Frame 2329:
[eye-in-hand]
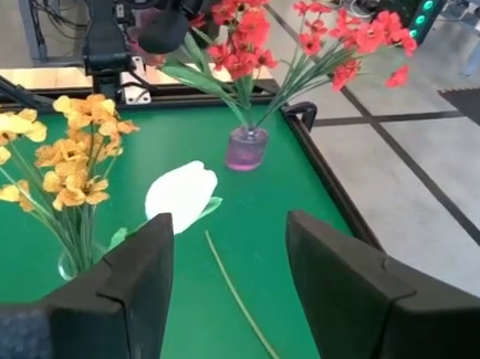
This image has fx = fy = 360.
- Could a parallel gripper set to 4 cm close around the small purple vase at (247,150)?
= Nope
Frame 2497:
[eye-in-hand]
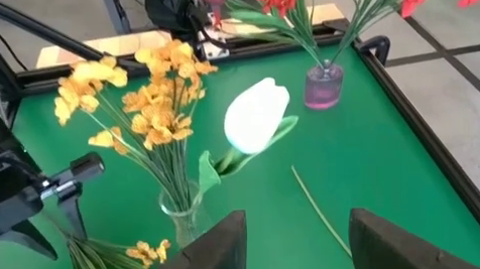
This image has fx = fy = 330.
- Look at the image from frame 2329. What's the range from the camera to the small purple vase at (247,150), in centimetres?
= 60.1
